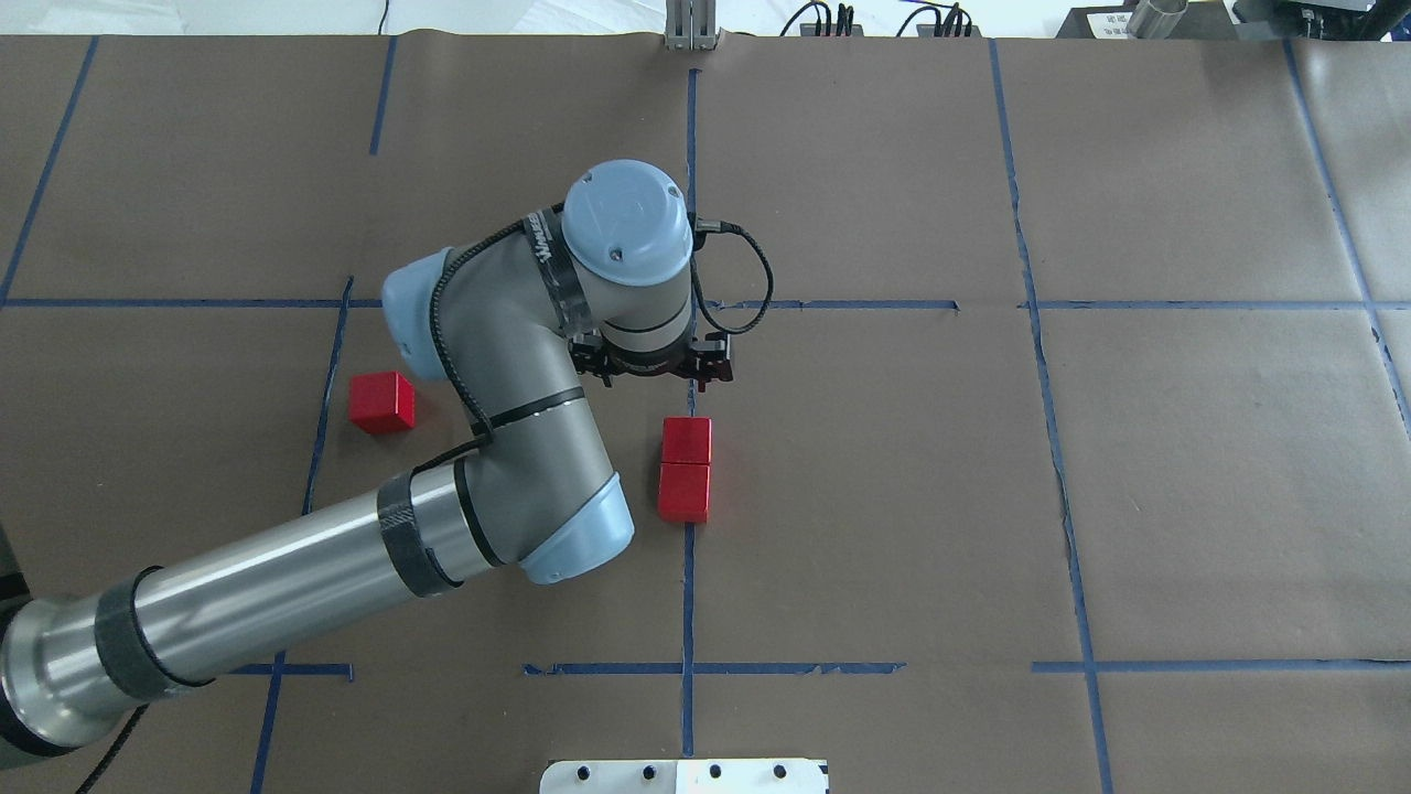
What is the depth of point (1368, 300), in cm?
90.3
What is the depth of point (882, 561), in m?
0.792
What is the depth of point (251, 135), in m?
0.975
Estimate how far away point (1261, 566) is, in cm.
79.4
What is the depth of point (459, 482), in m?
0.471
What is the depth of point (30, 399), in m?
0.849
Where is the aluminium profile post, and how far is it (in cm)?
(690, 24), 99.3 cm
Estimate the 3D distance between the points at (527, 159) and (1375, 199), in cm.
105.1
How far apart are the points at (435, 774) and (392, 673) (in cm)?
10.5
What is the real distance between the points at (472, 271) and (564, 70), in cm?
66.1
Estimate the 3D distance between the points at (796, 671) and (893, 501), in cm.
20.2
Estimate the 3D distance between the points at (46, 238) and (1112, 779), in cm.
131.0
